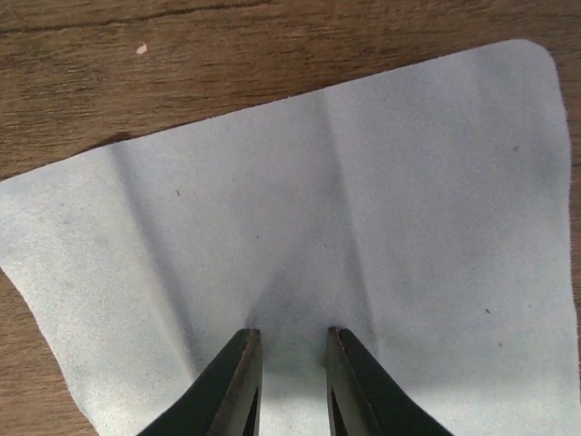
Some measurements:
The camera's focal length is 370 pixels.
How much distance separates the camera from the point at column 120, row 125? A rough figure will do.
=> 83 mm
Please report the distance between the lens and the point at column 121, row 215. A rough figure will do.
=> 88 mm
The point at column 151, row 304 is how far from the camera? A rough figure will do.
=> 95 mm
Give the depth of the point at column 521, row 144 relative to the camera. A rough figure will do.
=> 82 mm
From the camera, how far is the point at column 303, row 214? A rough figure will do.
=> 87 mm
How far is the point at column 303, row 214 from the point at column 463, row 191? A rough figure will do.
=> 38 mm
Measure the point at column 121, row 215 to the point at column 151, row 304, straight line. A rough figure will do.
=> 25 mm
Estimate how far from the lens the point at column 463, row 191 is. A rough figure will do.
=> 85 mm
